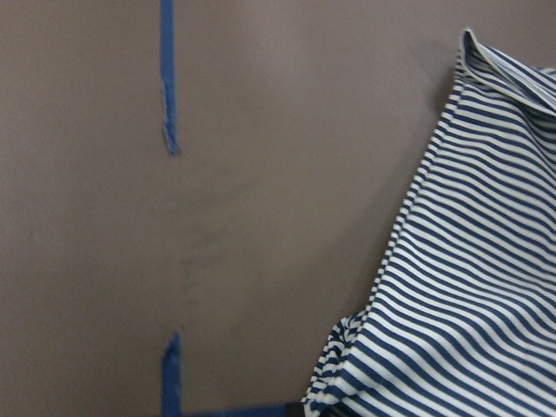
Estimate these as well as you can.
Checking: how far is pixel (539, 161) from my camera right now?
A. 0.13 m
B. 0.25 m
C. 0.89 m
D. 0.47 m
B. 0.25 m
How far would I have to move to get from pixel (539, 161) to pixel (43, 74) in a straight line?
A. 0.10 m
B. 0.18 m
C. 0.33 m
C. 0.33 m
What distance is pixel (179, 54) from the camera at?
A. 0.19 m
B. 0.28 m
B. 0.28 m
